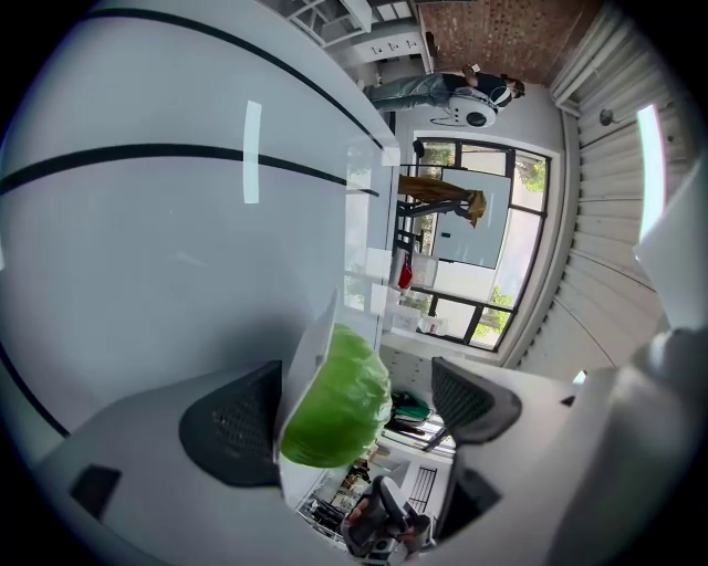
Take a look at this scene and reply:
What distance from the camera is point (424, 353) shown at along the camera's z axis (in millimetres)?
2734

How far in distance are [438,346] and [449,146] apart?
11.473 feet

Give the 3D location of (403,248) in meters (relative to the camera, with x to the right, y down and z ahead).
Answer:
(0.362, -0.268, 1.243)

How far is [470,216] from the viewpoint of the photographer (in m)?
1.062

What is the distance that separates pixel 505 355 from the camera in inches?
90.38

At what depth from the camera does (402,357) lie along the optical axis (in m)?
2.831

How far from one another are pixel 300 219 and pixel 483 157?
3.263 meters

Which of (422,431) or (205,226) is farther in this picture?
(422,431)

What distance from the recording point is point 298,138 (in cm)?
10.6

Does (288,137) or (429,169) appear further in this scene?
(429,169)

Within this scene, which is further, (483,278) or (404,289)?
(483,278)

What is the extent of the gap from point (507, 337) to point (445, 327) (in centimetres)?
141.3

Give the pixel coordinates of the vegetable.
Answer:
[339,399]

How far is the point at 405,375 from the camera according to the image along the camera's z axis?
293.7 cm

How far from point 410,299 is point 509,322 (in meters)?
1.934

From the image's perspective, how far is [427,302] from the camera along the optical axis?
119.34 inches

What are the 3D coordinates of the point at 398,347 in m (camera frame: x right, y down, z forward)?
(0.772, 1.169, 2.858)

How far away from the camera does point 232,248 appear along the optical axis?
3.62 inches
